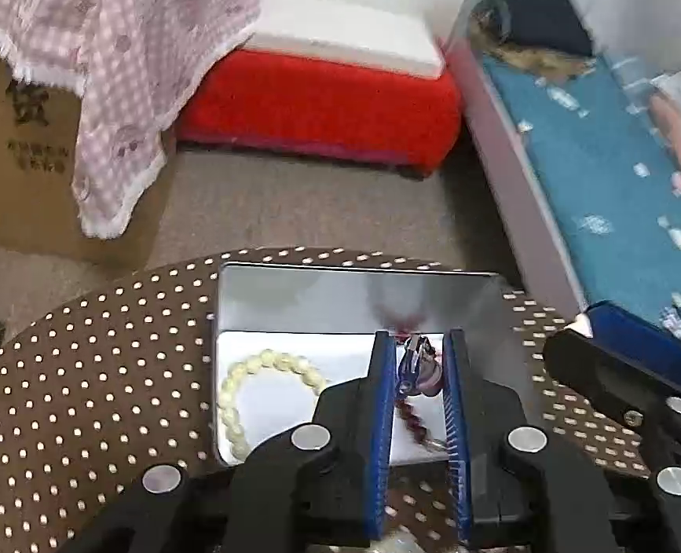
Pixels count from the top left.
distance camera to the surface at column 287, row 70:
44.0 inches
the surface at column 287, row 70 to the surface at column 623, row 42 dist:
47.9 inches
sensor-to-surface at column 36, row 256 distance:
40.9 inches
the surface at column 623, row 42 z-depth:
54.3 inches
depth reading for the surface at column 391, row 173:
58.0 inches
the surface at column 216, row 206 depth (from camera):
49.3 inches
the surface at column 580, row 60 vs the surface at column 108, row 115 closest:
the surface at column 108, row 115
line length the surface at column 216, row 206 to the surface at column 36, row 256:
19.8 inches
